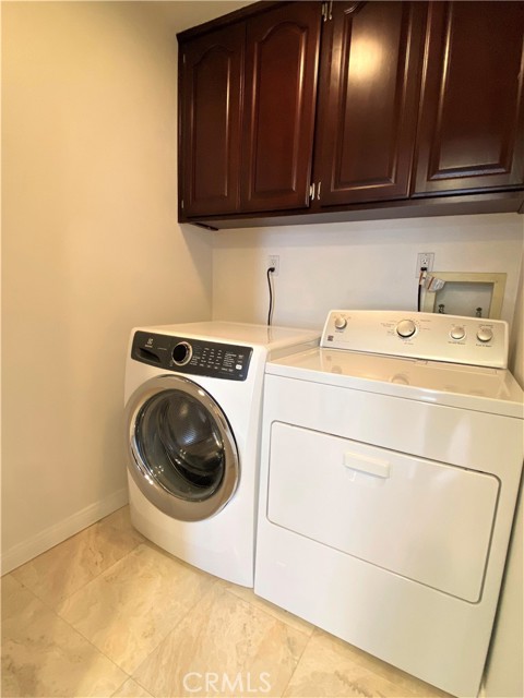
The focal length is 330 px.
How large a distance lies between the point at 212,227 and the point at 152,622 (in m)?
1.90

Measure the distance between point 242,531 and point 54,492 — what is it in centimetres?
89

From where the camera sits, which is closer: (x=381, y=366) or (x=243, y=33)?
(x=381, y=366)

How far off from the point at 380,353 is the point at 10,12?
1784 millimetres

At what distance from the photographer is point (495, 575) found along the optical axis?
2.79 feet

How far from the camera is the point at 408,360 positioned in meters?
1.29

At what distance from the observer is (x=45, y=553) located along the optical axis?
144 centimetres

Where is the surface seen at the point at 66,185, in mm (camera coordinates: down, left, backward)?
(-663, 796, -1359)

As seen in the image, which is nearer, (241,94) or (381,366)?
(381,366)

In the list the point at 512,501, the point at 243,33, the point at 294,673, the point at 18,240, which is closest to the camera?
the point at 512,501

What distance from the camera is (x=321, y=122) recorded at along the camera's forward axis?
54.5 inches

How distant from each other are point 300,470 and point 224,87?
1740mm

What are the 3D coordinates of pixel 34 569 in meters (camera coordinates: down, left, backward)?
(0.89, 0.92, -1.35)

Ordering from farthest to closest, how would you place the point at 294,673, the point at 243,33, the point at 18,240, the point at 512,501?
the point at 243,33 > the point at 18,240 > the point at 294,673 > the point at 512,501

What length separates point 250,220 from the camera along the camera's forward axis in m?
1.76

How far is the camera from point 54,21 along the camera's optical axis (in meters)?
1.25

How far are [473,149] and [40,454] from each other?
2021 millimetres

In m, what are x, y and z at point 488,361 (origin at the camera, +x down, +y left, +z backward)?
(0.05, -0.82, -1.21)

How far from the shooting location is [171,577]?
4.42ft

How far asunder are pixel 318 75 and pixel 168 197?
905 millimetres

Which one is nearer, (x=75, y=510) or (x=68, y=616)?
(x=68, y=616)

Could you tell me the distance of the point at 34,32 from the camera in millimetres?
1197

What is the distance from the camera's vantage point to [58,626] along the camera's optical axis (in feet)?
3.71
